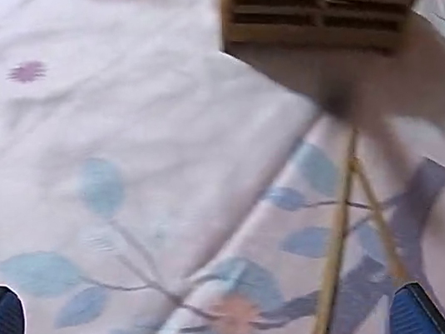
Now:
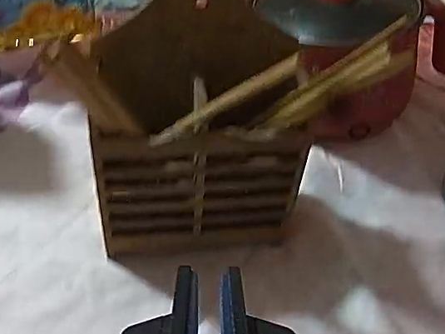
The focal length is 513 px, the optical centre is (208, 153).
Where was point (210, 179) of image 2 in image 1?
out of view
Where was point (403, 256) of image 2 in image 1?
out of view
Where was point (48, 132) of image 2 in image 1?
out of view
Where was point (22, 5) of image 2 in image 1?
out of view
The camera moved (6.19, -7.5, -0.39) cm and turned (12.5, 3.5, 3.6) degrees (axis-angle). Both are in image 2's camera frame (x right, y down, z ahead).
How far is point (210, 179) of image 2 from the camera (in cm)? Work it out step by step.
In image 1: out of view, so can't triangulate
Depth by eye ≈ 35.0 cm
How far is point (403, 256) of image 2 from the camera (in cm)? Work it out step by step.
In image 1: out of view, so can't triangulate
Depth by eye ≈ 40.4 cm
